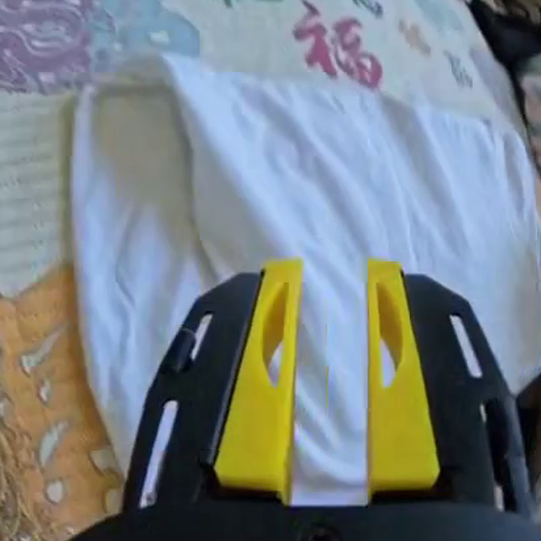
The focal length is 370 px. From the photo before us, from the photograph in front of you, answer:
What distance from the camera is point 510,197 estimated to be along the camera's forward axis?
43.5 centimetres

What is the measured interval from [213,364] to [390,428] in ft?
0.139

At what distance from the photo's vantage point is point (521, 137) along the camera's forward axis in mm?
557

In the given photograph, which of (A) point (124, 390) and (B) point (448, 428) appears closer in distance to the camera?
(B) point (448, 428)

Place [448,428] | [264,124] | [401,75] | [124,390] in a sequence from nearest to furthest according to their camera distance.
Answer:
[448,428] < [124,390] < [264,124] < [401,75]

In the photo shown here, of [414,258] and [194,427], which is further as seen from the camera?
[414,258]

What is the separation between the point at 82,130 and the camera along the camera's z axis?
229mm

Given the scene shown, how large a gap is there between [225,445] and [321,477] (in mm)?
209

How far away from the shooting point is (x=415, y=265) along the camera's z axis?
32.4 centimetres

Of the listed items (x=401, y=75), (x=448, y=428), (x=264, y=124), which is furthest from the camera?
(x=401, y=75)

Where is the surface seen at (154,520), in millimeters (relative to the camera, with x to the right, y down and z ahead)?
(-21, 41, 52)

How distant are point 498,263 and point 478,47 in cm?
47.9

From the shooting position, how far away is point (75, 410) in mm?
201

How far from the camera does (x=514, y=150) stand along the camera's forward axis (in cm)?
46.2

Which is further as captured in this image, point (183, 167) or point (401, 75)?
point (401, 75)

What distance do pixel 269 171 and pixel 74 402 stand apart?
21.0 cm

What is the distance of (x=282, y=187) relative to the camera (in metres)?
0.280

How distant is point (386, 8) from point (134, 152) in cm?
42.7

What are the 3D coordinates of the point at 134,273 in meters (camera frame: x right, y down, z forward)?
(-0.087, 0.003, 0.229)

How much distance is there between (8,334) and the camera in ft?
0.629

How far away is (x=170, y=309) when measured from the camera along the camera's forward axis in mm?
233

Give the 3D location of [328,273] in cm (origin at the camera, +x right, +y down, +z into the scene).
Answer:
(4.4, 0.3, 27.8)
